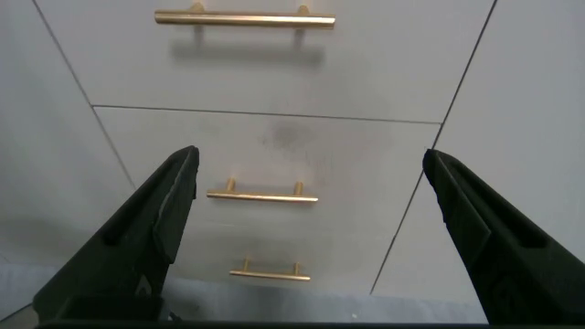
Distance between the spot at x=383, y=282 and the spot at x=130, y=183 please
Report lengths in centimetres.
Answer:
I get 55.8 centimetres.
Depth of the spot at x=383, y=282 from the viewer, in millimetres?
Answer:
Roughly 673 millimetres.
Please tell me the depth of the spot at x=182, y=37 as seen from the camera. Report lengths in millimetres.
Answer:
Close to 277 millimetres.
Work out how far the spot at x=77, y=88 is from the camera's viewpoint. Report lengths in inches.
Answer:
I'd estimate 12.6 inches.
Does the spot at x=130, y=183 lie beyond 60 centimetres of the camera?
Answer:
No
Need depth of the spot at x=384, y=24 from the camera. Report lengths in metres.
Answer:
About 0.263 metres from the camera.
